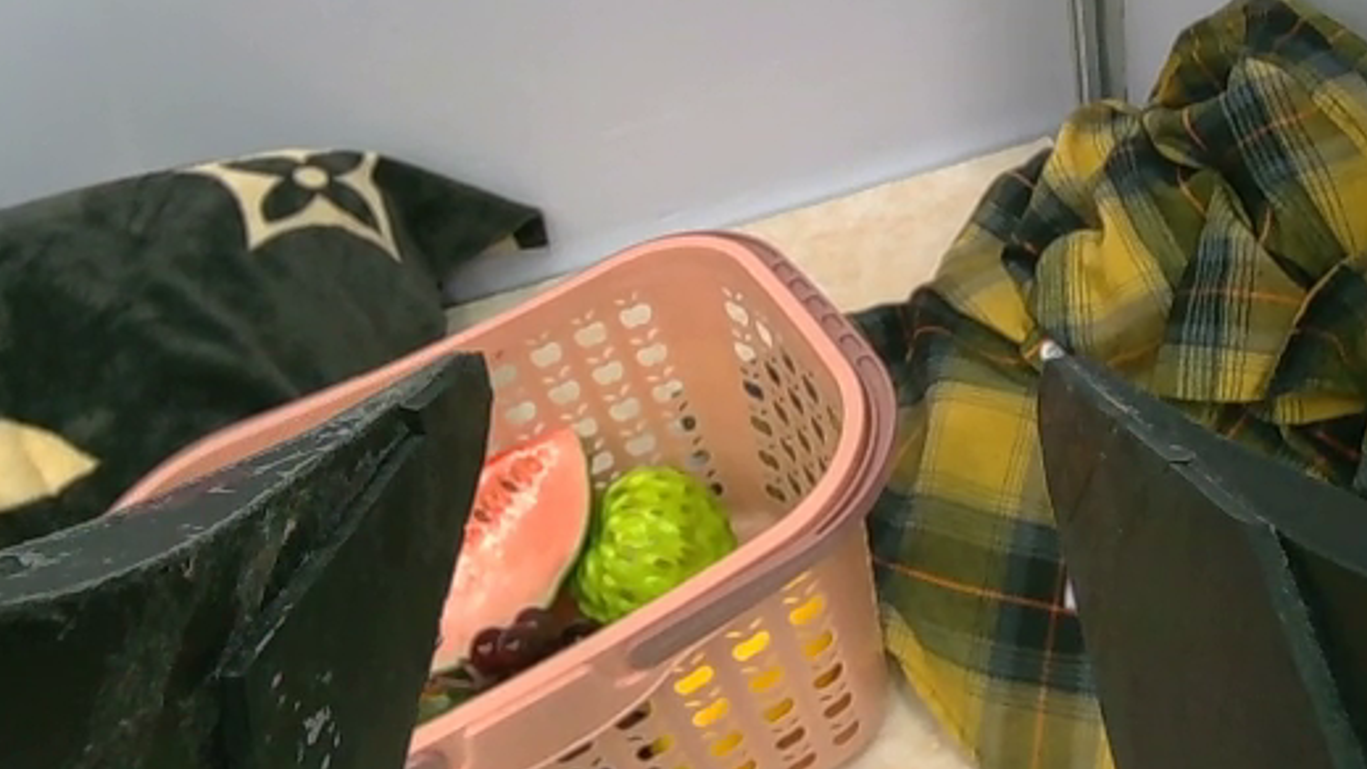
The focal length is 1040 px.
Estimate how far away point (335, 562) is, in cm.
9.9
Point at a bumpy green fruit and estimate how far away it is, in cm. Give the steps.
Pixel: (665, 525)
Opposite edges: (576, 576), (710, 493)
Apparent size = sqrt((710 - 576)^2 + (576 - 493)^2) = 158 px
Physical size: about 7.0 cm
Depth = focal length * physical size / apparent size = 1040 * 7.0 / 158 = 46.1 cm
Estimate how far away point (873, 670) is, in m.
0.402
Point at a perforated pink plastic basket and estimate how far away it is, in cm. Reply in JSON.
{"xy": [646, 743], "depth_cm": 34.7}
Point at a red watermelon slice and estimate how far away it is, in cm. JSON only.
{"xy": [522, 538], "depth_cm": 45.4}
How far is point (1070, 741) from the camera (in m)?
0.410
